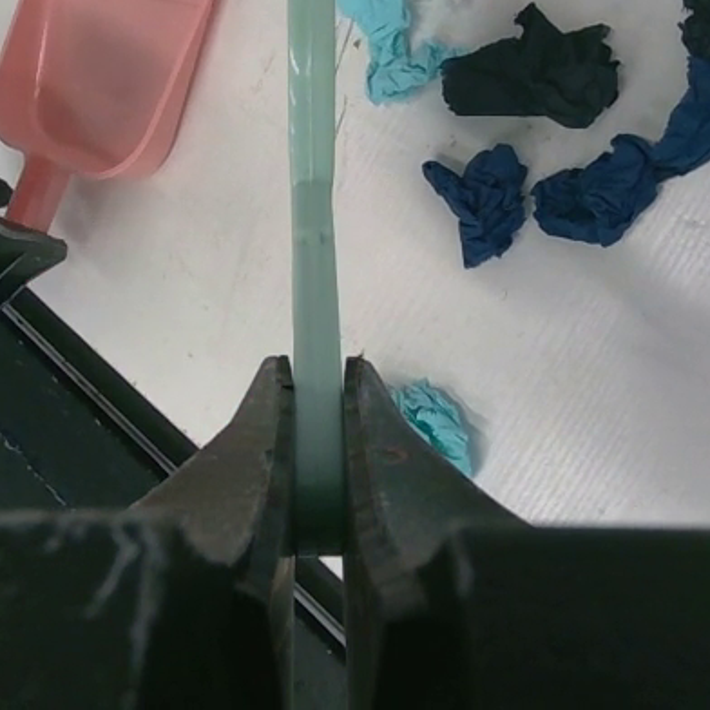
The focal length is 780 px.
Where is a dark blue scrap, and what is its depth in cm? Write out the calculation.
Position in the image: (480, 194)
Edges: (470, 161), (509, 247)
Size in pixels = sqrt((509 - 470)**2 + (247 - 161)**2) = 94 px
Real size ~ 4.2 cm
Depth = focal length * real size / size in pixels = 780 * 4.2 / 94 = 34.9 cm
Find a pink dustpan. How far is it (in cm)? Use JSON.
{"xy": [107, 29], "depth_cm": 46.7}
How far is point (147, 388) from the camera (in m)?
0.46
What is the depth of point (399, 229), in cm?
37.4
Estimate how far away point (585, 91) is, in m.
0.31
